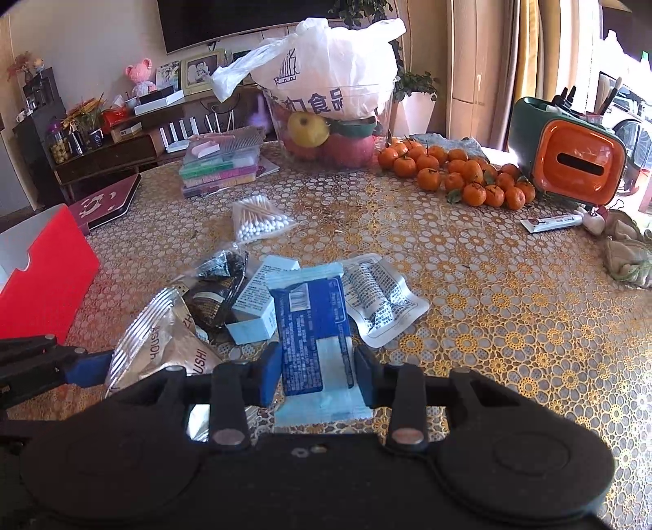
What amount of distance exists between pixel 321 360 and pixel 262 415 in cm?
8.4

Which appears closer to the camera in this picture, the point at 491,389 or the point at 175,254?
the point at 491,389

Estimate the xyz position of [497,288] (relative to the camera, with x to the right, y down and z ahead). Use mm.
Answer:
(180, 9, 271)

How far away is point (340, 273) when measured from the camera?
0.593ft

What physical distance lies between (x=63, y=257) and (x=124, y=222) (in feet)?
0.582

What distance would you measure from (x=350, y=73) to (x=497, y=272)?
0.317m

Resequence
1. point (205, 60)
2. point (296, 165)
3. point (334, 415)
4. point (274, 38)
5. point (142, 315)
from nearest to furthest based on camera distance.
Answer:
point (334, 415), point (142, 315), point (274, 38), point (296, 165), point (205, 60)

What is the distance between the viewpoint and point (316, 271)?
0.183 metres

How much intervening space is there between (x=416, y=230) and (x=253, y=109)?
1.536 meters

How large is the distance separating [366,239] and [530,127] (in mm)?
329

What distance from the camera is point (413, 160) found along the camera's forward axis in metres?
0.431

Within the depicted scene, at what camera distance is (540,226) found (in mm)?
325

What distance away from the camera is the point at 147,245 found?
0.380 metres

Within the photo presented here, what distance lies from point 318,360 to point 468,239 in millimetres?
267

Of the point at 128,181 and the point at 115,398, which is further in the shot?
the point at 128,181

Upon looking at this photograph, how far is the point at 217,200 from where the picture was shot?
44.4cm

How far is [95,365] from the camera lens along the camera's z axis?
12.8 centimetres

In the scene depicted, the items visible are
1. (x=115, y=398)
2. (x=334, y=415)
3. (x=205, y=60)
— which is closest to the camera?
(x=115, y=398)

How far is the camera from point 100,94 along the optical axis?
61.58 inches

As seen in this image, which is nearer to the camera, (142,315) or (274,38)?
(142,315)

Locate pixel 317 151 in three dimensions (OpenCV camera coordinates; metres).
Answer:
(-0.004, -0.205, 0.460)

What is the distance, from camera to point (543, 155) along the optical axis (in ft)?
1.087

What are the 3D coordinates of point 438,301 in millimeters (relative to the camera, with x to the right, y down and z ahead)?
(110, 22, 268)
